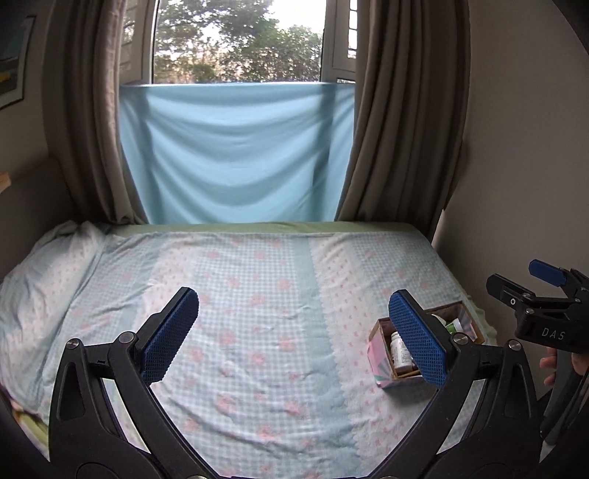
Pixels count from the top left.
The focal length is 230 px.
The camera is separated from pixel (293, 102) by 0.94 m.
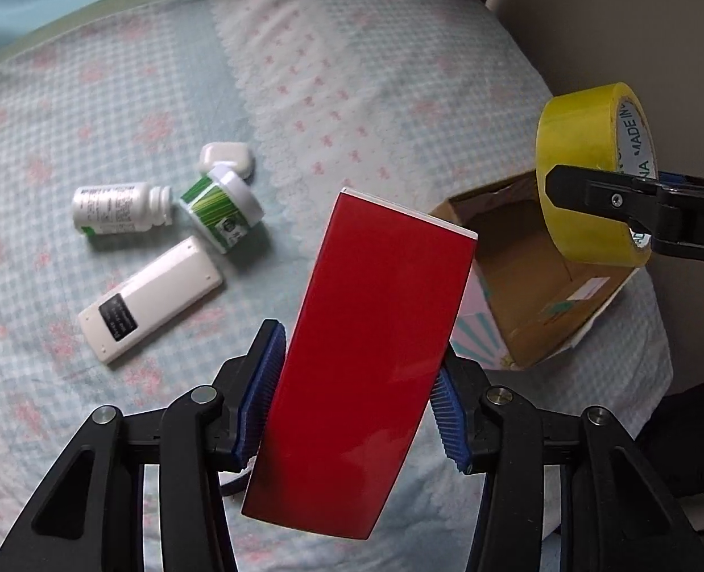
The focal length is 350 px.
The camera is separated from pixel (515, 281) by 0.41 m.
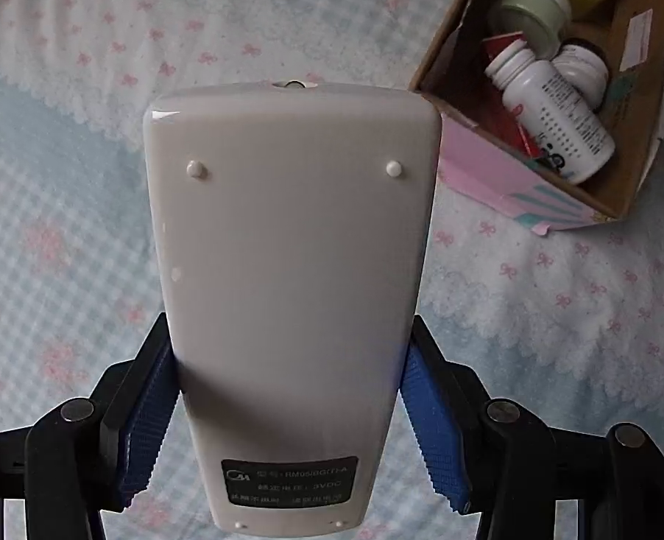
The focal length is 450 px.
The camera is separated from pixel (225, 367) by 0.10 m.
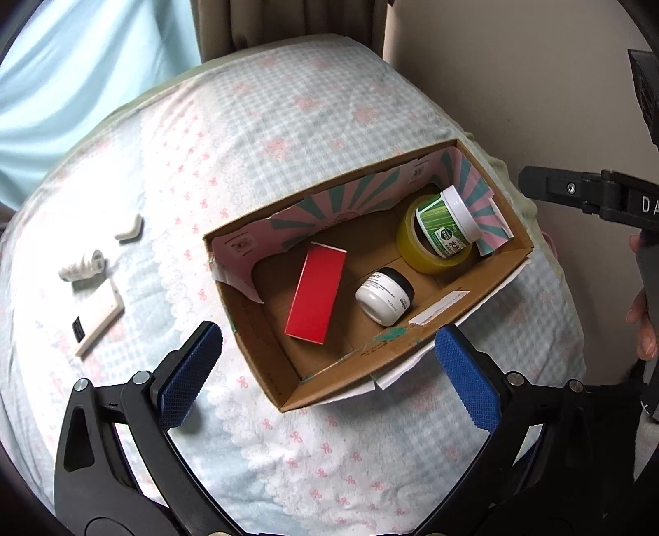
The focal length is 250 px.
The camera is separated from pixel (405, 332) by 0.22 m.
